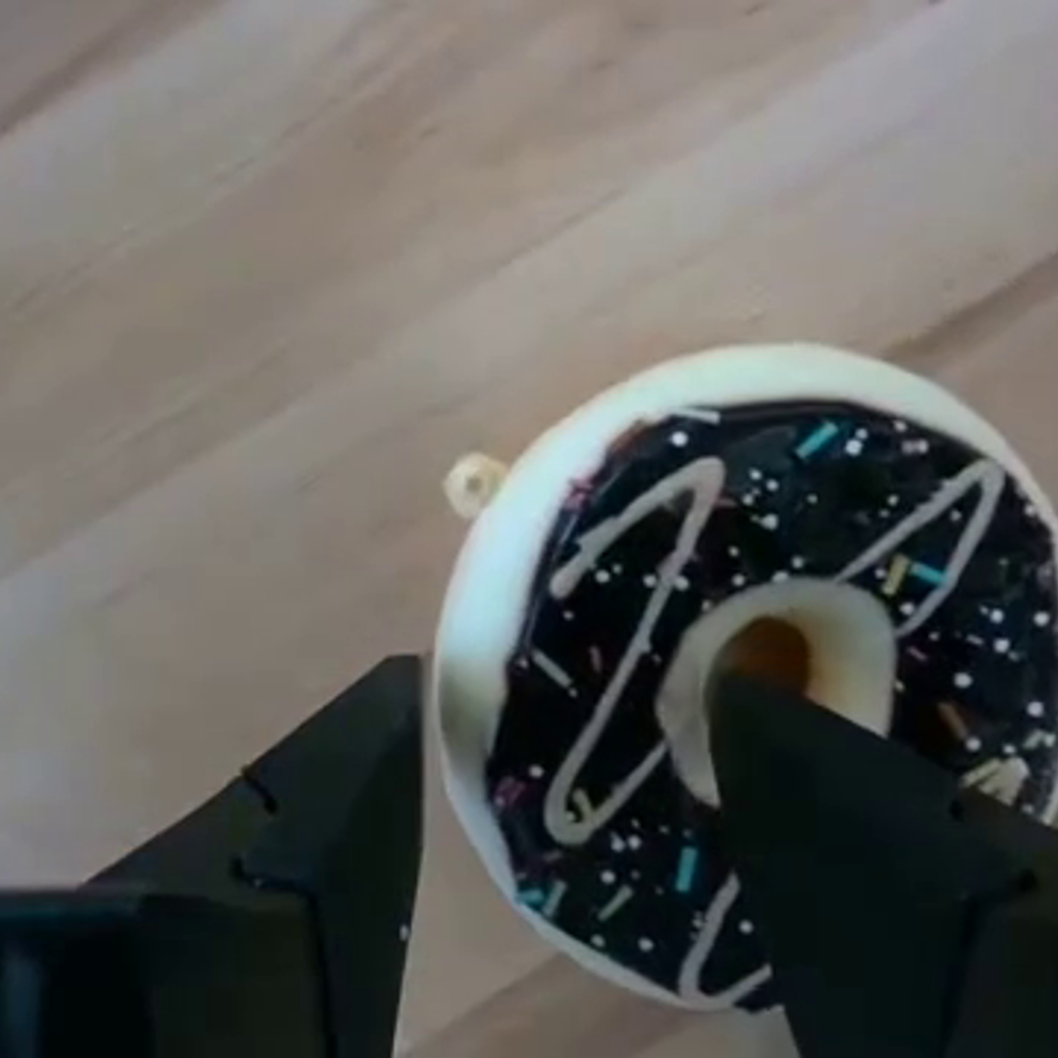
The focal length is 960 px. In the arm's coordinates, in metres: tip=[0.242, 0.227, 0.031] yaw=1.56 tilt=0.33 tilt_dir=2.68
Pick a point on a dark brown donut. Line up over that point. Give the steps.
Dark brown donut: at (812, 592)
Spot straight below the gripper: (584, 703)
Error right in the image ≈ 0.024 m
Error up in the image ≈ 0.013 m
Image right, in the arm's axes = (cos(yaw), sin(yaw)) = (cos(1.56), sin(1.56)) = (0.011, 1.000)
Image up, in the arm's axes = (-sin(yaw), cos(yaw)) = (-1.000, 0.011)
Move = error right × image right + error up × image up = 0.024 × (0.011, 1.000) + 0.013 × (-1.000, 0.011) = (-0.013, 0.024) m
Target = tip + move = (0.242, 0.227) + (-0.013, 0.024) = (0.229, 0.251) m
Length of the move = √((-0.013)² + 0.024²) = 0.027 m
Lined up before the move (within 0.02 m)? 0.027 ≥ 0.02, so no
